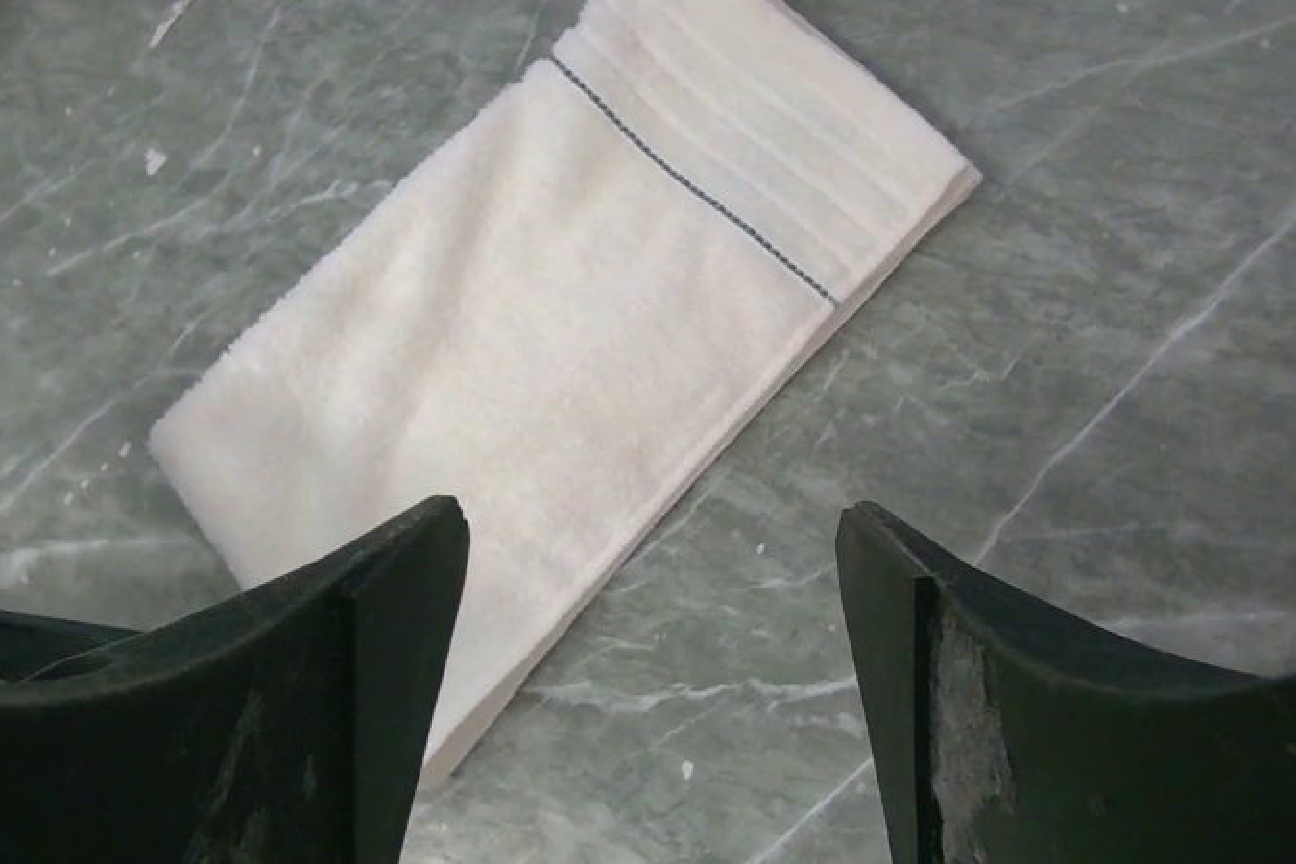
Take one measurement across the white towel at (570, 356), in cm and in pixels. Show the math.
Physical size ≈ 15.7 cm
Edge pixels: (389, 194), (700, 472)
Size in pixels = √((700 - 389)² + (472 - 194)²) = 417 px
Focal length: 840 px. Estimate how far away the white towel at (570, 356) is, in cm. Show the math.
Distance = focal length × physical size / size in pixels = 840 × 15.7 / 417 = 31.6 cm
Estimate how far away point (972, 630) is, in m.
0.084
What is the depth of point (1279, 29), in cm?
29.2
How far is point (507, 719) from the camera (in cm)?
28.4
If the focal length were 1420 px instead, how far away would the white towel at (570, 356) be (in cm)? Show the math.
Distance = focal length × physical size / size in pixels = 1420 × 15.7 / 417 = 53.5 cm
